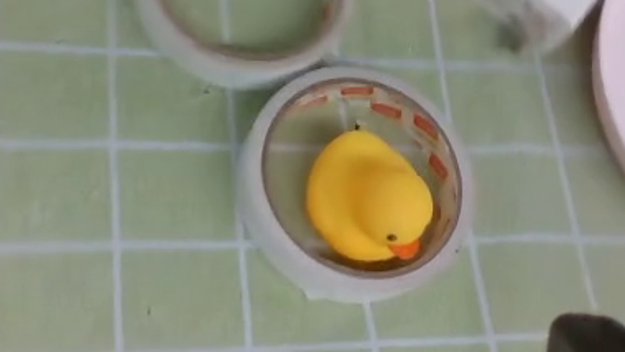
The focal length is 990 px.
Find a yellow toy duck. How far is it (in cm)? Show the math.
Location: (370, 206)
Edges: (319, 153), (417, 251)
Span in pixels = √((417 - 319)² + (251 - 153)²) = 139 px
Real span ≈ 5.2 cm
Distance from the camera = focal length × real span / span in pixels = 990 × 5.2 / 139 = 37.0 cm
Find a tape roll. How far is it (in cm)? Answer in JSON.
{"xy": [221, 64], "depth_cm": 38.5}
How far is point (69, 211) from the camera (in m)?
0.37
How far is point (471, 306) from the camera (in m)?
0.39
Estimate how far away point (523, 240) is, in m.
0.40
